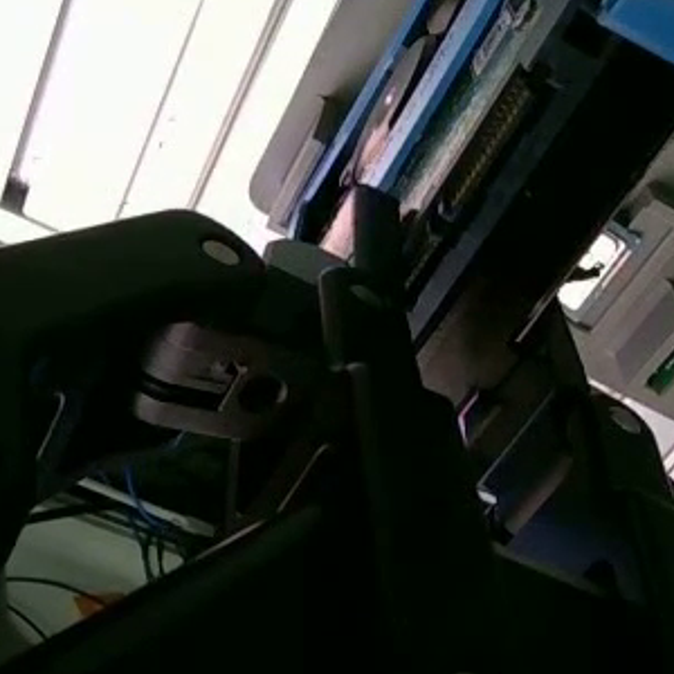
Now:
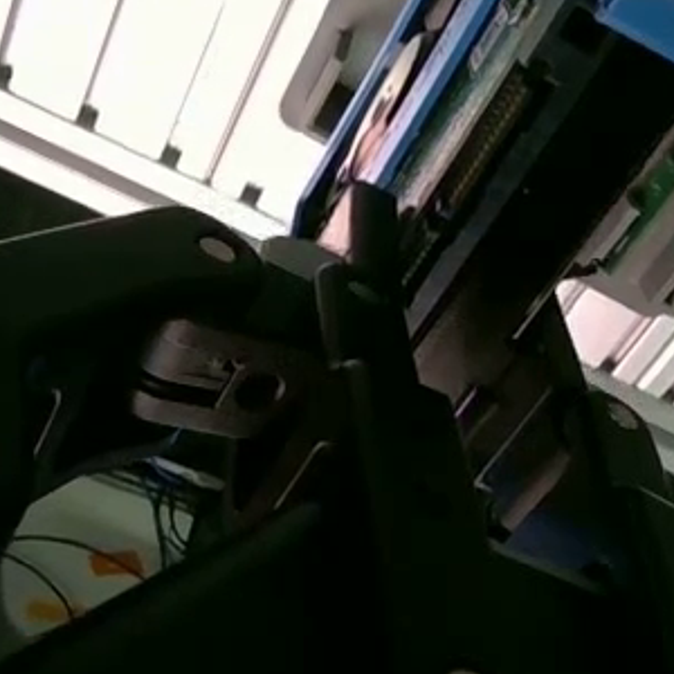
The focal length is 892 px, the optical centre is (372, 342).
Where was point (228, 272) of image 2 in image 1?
on the gripper
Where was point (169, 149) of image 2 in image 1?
hidden
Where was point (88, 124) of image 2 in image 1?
[16, 204]
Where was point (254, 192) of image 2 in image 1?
hidden
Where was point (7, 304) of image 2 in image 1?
on the gripper
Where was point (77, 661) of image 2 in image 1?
on the gripper
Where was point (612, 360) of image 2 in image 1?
hidden
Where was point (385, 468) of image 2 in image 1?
on the gripper
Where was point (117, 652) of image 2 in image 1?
on the gripper
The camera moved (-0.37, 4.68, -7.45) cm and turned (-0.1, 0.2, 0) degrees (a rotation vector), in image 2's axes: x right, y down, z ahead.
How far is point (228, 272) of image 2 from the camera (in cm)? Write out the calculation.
Same point in image 1: it moves with the camera, so can't triangulate
Depth by eye ≈ 10.7 cm
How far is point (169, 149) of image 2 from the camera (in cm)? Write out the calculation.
Same point in image 1: hidden, so can't triangulate
Depth by eye ≈ 40.5 cm
